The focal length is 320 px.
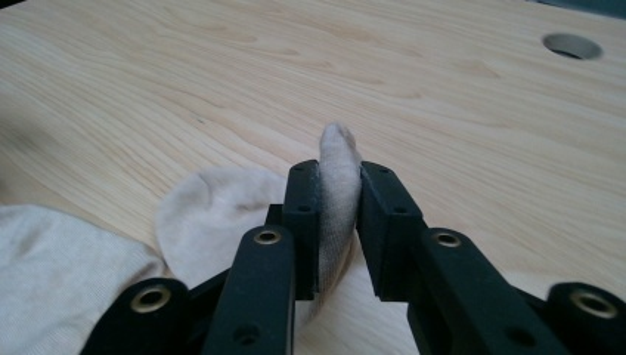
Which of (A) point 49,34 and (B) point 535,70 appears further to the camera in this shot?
(A) point 49,34

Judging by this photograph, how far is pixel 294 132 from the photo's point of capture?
22.6 centimetres

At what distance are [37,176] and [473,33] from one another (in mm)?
380

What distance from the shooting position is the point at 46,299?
0.15 meters

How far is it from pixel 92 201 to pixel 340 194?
0.17 meters

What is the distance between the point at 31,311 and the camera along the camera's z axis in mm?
149

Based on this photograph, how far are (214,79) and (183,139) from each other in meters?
0.07

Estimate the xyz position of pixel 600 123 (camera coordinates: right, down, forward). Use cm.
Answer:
(20.8, -3.9, 23.0)

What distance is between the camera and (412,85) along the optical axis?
0.26m

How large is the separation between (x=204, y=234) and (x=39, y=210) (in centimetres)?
10.1

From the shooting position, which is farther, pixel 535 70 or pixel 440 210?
pixel 535 70

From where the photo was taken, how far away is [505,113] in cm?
23.8

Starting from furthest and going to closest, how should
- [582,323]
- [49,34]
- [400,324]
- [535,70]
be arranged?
1. [49,34]
2. [535,70]
3. [400,324]
4. [582,323]

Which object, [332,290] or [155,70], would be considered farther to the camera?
[155,70]

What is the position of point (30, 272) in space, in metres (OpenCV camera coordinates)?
(-0.143, 0.048, 0.161)

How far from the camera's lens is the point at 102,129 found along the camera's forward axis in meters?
0.23

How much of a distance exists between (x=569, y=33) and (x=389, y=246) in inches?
14.59

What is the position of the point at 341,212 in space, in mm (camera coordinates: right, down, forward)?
(8, 10, 92)

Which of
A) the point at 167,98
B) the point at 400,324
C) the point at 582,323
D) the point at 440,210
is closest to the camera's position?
the point at 582,323

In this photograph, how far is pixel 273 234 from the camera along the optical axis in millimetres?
72

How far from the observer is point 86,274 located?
160mm

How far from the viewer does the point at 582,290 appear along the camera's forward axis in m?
0.06

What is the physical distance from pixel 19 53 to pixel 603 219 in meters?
0.47
